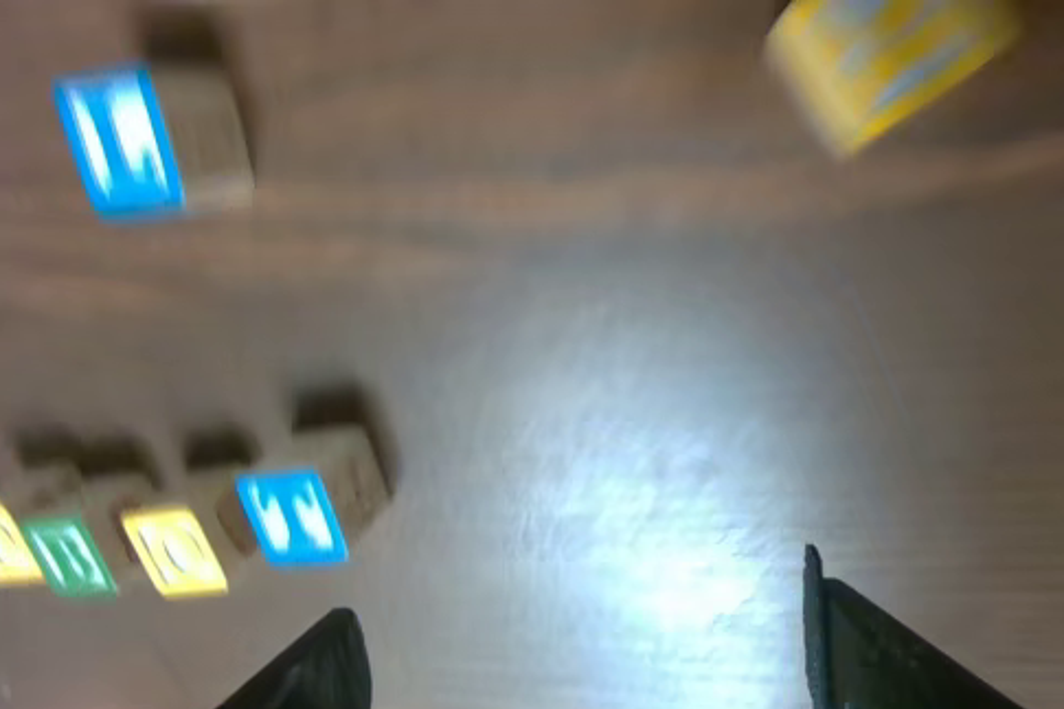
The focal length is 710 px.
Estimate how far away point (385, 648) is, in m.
0.264
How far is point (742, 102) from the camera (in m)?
0.170
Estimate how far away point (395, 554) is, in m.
0.246
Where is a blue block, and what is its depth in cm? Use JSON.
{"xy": [288, 505], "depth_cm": 20.8}
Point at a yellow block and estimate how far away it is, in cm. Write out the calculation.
Pixel: (165, 534)
Edge pixels: (154, 510), (197, 596)
Apparent span = √((197 − 154)² + (596 − 510)²) = 96 px
Physical span ≈ 3.2 cm
Distance from the camera = focal length × physical span / apparent span = 710 × 3.2 / 96 = 23.7 cm
